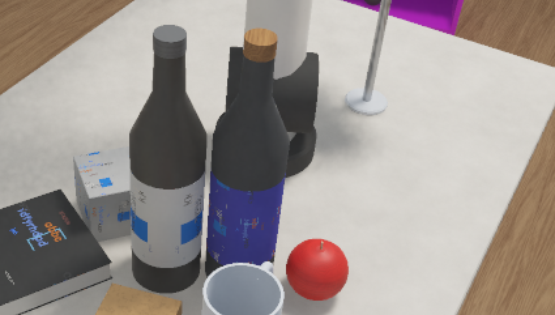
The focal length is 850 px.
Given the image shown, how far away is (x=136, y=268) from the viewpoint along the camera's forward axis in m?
0.911

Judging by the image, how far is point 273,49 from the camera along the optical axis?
76.1 cm

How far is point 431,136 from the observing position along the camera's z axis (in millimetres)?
1182

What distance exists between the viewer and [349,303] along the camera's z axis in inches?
36.57

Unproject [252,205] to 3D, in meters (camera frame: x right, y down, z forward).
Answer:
(-0.025, 0.048, 0.841)

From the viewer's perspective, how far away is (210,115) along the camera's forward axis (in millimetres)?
1172

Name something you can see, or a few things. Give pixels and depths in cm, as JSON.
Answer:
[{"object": "box", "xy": [133, 314], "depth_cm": 84.3}, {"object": "bottle", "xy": [248, 165], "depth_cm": 80.8}]

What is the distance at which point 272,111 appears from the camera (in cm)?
80.2

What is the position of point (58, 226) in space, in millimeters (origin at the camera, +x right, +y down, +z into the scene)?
(-245, 77, 940)

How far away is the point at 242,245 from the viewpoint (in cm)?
87.4

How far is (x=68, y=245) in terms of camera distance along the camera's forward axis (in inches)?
36.23
